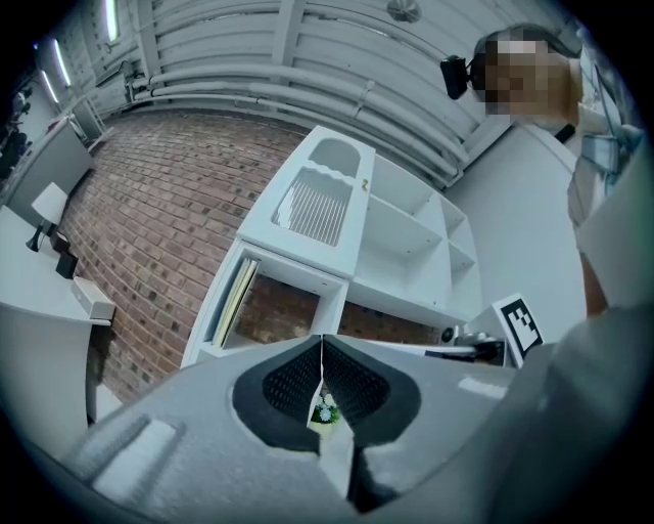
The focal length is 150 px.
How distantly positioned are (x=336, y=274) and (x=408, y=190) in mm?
690

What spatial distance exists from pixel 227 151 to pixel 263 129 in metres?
0.389

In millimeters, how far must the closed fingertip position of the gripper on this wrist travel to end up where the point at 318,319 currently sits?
383

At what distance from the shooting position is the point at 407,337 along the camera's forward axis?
0.703 m

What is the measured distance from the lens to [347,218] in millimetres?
423

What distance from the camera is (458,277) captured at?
674 mm

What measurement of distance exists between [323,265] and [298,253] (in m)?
0.063

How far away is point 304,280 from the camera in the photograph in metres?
0.446

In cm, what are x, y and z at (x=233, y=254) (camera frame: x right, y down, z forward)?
(-20.9, -1.5, 32.5)

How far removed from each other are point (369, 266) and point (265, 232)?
0.498m

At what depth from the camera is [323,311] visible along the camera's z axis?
1.473 feet

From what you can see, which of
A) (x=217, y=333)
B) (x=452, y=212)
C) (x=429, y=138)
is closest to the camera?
(x=217, y=333)

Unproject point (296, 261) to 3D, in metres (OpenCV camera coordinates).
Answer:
(-0.066, 0.002, 0.362)

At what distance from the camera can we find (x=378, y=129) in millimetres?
943

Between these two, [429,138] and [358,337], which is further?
[429,138]

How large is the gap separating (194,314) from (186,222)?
17.19 inches

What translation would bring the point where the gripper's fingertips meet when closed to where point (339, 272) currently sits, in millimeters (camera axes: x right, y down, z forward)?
(28, -24, 257)

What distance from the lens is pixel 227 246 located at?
61.4cm

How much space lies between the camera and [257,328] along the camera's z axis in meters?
0.546

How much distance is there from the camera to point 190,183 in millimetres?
650

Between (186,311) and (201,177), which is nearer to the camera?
(186,311)

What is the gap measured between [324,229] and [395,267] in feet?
1.655

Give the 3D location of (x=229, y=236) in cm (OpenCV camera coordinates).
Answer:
(-42.9, -10.7, 62.9)

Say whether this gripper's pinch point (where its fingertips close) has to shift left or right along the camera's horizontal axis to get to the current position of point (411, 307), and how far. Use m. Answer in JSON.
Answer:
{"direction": "right", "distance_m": 0.283}

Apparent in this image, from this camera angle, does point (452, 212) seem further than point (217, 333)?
Yes

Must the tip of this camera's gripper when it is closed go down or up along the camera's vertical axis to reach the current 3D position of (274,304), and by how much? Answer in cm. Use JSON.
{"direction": "down", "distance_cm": 12.3}

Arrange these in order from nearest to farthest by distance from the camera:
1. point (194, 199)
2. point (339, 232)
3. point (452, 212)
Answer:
point (339, 232) < point (194, 199) < point (452, 212)
